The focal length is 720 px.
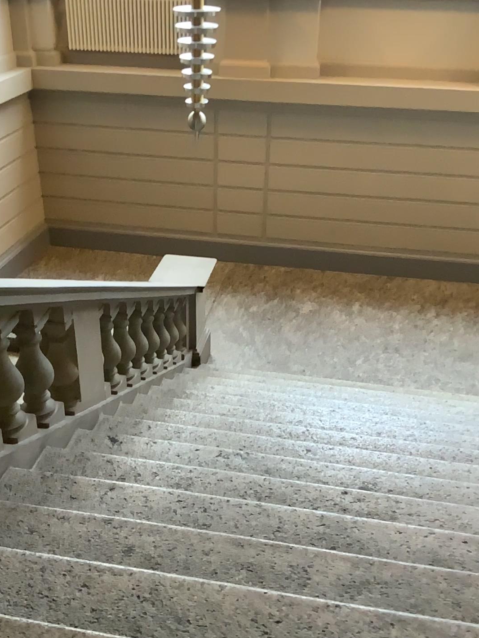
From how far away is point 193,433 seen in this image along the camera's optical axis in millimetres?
3820

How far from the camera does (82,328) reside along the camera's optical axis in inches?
141

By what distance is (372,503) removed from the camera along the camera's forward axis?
2968 mm

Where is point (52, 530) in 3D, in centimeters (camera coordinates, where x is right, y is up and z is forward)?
(-61, -69, 231)

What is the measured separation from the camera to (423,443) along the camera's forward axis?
4019 millimetres

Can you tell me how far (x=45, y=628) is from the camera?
65.3 inches

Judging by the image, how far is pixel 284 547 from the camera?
238 cm

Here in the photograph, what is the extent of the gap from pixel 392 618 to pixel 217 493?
41.7 inches

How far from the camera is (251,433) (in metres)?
3.96

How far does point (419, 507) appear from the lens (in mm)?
2959

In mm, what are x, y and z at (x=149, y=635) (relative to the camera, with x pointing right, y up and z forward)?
(-223, -791, 1771)

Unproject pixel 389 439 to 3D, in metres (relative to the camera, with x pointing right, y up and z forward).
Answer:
(0.85, -0.69, 4.07)

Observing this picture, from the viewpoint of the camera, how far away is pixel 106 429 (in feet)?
12.0
